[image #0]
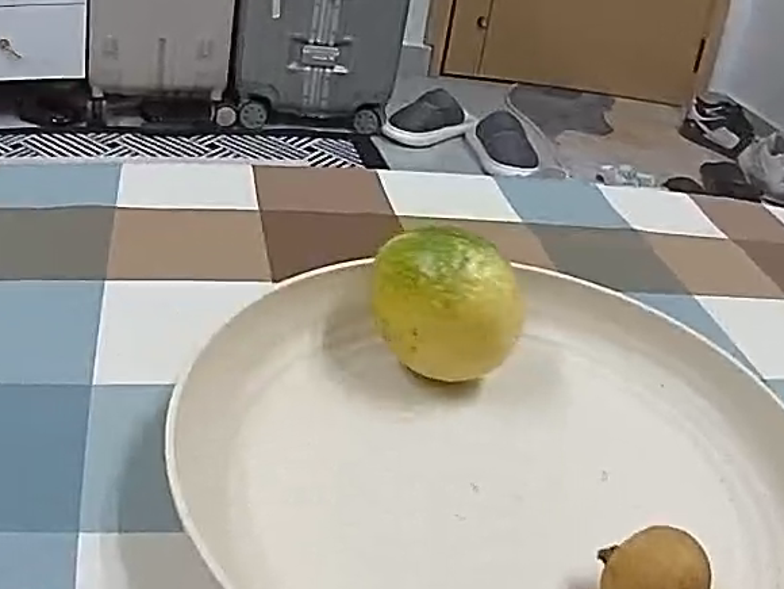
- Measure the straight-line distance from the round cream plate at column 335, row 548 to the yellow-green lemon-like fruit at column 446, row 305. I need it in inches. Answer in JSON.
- {"result_in": 3.2}
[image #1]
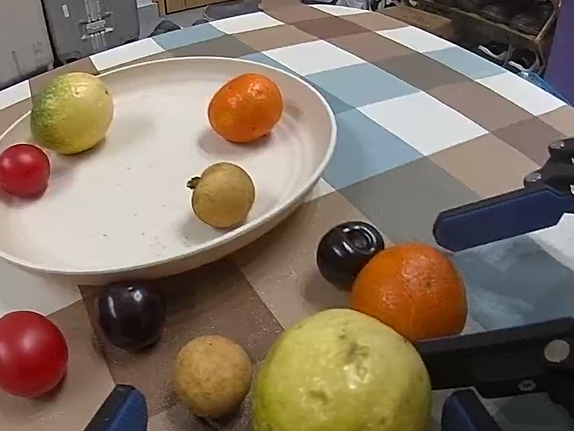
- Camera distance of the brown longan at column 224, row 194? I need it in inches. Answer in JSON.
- {"result_in": 7.1}
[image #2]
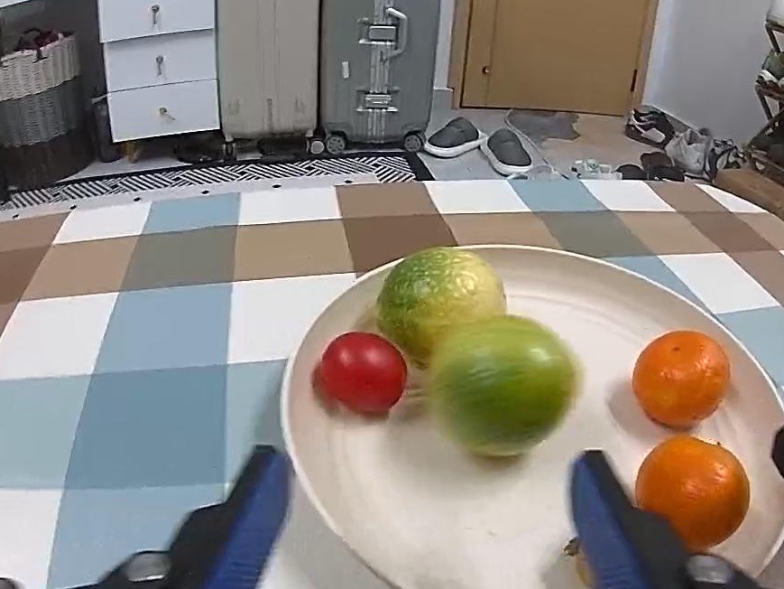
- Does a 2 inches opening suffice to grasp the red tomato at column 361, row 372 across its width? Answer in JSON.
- {"result": true}
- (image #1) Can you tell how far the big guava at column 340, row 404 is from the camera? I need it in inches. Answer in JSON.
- {"result_in": 3.8}
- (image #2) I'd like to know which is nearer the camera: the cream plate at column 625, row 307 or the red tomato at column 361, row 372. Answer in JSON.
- {"result": "red tomato"}
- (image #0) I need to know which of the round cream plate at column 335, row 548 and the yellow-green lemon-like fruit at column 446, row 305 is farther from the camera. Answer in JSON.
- {"result": "yellow-green lemon-like fruit"}
